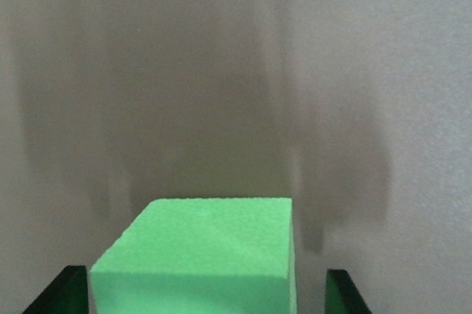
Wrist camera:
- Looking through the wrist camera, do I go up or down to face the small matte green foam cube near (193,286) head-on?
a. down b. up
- b
